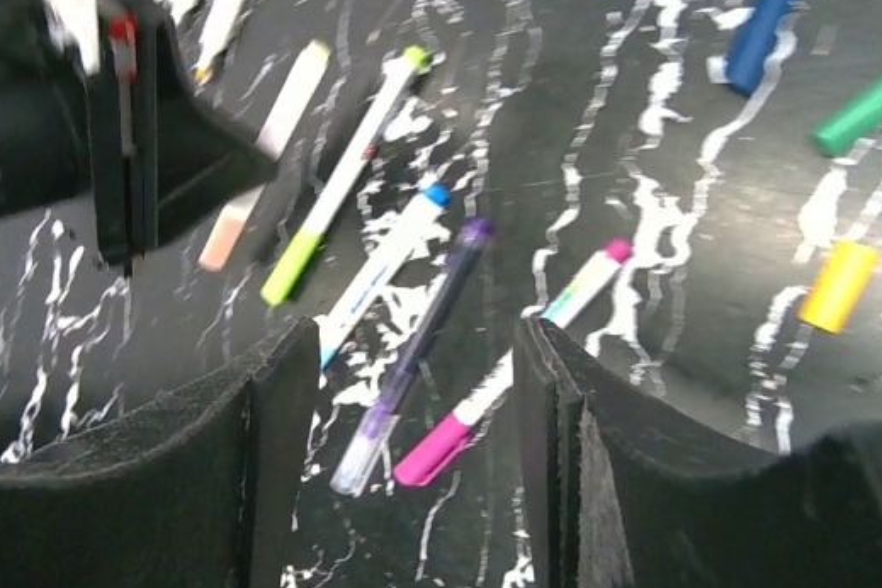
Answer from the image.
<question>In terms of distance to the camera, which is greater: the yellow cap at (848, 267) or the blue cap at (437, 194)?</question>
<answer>I'd go with the blue cap.</answer>
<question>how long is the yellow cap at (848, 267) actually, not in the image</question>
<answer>That's around 0.030 m.</answer>
